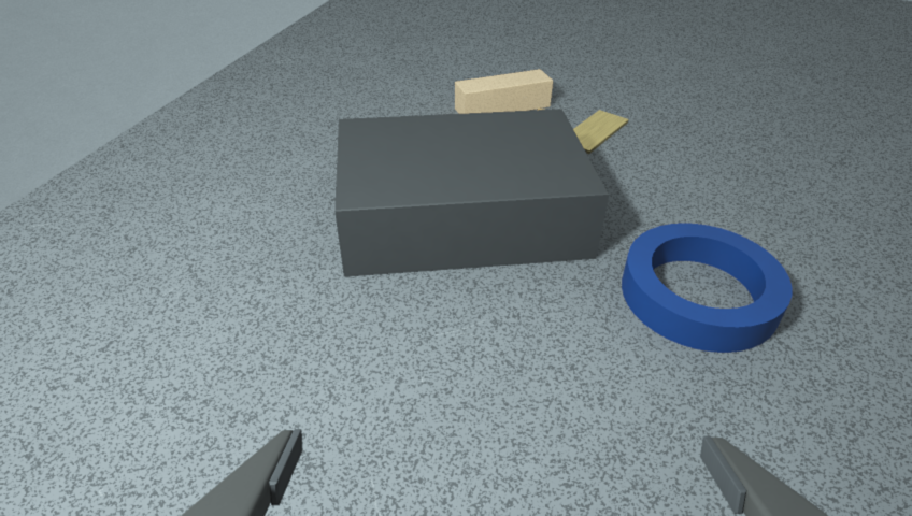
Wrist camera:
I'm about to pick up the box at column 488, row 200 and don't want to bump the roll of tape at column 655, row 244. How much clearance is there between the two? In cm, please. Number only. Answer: 2.3
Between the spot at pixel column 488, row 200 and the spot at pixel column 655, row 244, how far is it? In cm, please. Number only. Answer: 12.8
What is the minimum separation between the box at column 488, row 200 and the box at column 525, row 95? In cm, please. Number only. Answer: 10.0
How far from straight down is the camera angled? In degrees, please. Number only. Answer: 50
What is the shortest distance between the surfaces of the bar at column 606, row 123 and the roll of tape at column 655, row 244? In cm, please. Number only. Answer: 14.7
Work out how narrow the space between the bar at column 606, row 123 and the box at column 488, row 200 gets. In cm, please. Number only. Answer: 4.4
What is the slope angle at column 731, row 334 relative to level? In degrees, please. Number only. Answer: 90
